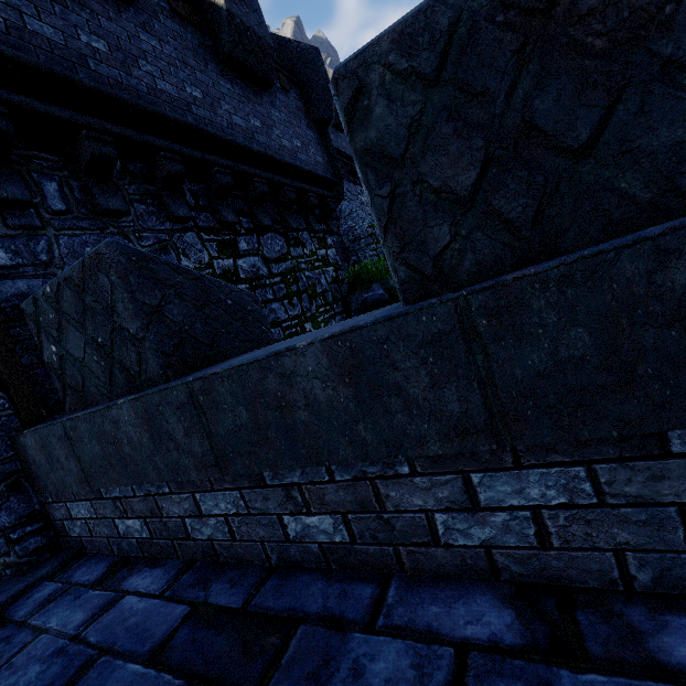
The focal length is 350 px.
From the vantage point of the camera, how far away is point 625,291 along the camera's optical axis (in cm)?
94

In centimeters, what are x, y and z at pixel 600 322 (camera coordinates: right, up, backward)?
(71, 6, -98)

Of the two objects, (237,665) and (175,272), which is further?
(175,272)

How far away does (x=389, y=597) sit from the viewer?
138 centimetres

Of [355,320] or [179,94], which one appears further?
[179,94]

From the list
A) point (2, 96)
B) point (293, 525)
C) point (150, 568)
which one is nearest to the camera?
point (293, 525)

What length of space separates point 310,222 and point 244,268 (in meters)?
2.94

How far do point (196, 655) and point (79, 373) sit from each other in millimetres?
2137

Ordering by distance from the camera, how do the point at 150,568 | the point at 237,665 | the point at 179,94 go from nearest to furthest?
the point at 237,665, the point at 150,568, the point at 179,94

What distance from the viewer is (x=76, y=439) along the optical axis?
2348 millimetres

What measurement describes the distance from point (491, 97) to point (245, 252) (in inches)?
222

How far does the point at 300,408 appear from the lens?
58.5 inches

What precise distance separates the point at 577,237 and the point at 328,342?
92 centimetres

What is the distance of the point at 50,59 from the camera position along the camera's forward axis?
364 cm

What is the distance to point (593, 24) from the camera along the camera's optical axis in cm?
105

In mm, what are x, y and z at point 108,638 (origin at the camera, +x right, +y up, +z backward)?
(-1135, -1427, -1677)

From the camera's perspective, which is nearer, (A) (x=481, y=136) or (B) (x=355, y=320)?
(A) (x=481, y=136)

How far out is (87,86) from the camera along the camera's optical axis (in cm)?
388

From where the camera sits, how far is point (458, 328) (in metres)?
1.14

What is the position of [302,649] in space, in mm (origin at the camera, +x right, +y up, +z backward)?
(-149, -1123, -1282)

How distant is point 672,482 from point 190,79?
711 centimetres

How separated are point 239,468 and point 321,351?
2.65ft

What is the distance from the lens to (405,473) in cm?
136
